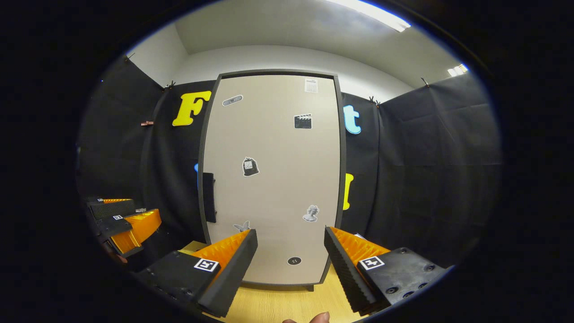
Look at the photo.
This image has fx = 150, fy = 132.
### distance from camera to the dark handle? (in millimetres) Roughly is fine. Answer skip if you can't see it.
329

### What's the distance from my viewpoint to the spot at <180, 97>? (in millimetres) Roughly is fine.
730

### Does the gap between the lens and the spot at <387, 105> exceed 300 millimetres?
Yes.

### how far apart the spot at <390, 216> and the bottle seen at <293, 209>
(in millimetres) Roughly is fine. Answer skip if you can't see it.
skip

